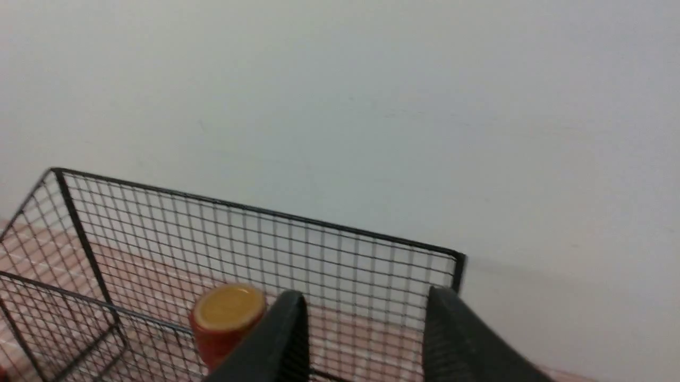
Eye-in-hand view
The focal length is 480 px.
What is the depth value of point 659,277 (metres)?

0.421 metres

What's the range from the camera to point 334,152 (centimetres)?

46.9 centimetres

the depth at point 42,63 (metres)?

0.554 metres

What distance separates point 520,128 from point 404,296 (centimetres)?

24.8 centimetres

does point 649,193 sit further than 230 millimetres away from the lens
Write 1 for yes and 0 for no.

1

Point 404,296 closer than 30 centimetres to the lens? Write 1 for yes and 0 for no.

0

